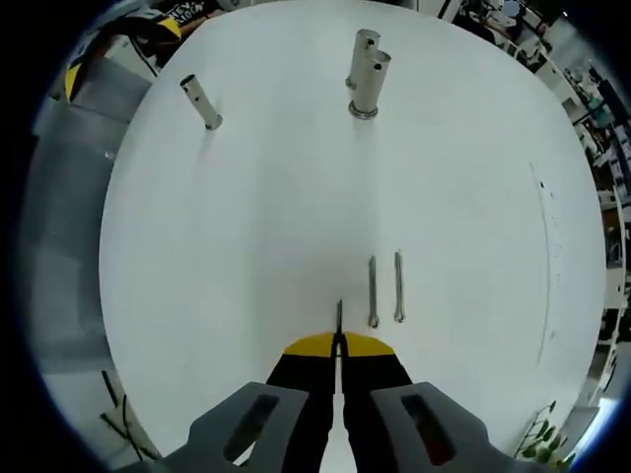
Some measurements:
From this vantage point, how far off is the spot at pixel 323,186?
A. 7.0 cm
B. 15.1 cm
B.
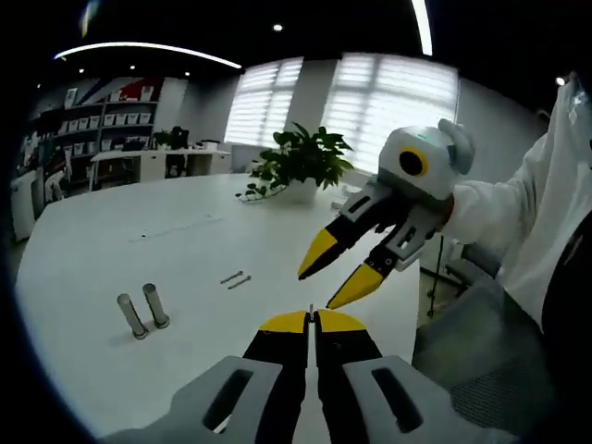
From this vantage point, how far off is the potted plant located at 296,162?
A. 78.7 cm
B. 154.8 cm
A.
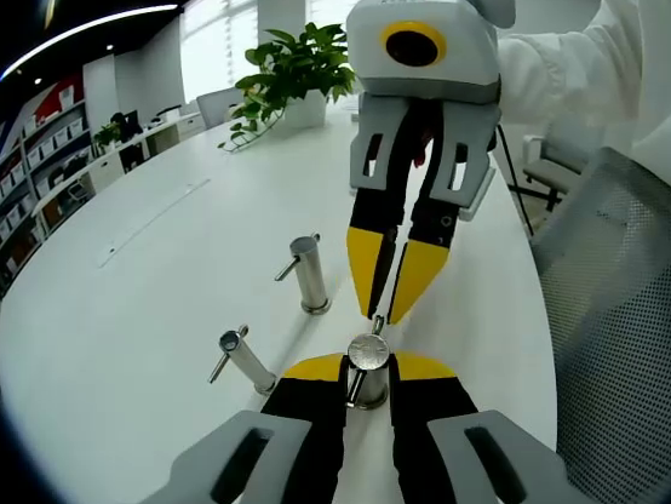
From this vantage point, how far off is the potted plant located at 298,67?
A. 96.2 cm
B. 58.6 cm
B.
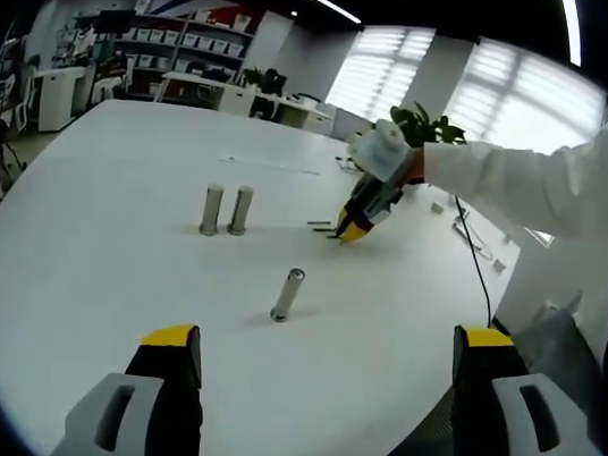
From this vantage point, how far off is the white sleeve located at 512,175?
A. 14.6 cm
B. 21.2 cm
B.
